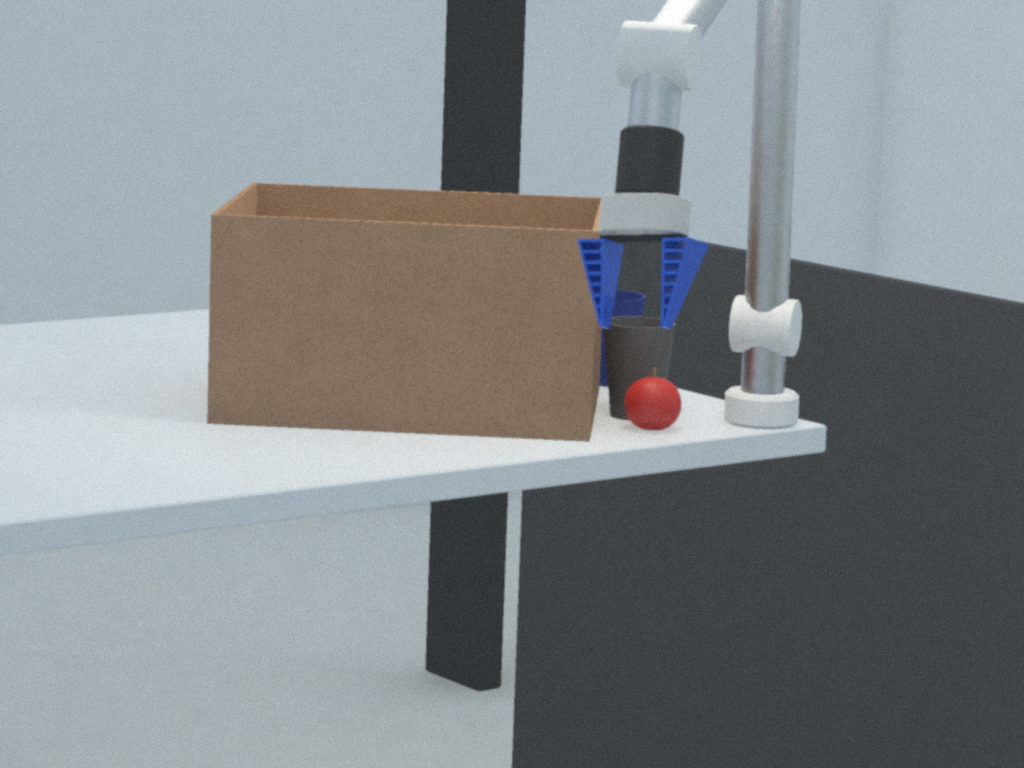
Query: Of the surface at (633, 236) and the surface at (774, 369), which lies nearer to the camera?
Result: The surface at (633, 236).
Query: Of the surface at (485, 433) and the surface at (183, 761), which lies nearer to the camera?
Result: The surface at (485, 433).
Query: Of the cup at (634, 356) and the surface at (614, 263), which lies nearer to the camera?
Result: The surface at (614, 263).
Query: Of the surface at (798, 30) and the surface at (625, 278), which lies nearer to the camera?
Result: The surface at (798, 30).
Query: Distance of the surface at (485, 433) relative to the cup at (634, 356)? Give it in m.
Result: 0.20 m.
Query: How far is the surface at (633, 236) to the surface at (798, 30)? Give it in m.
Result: 0.53 m.
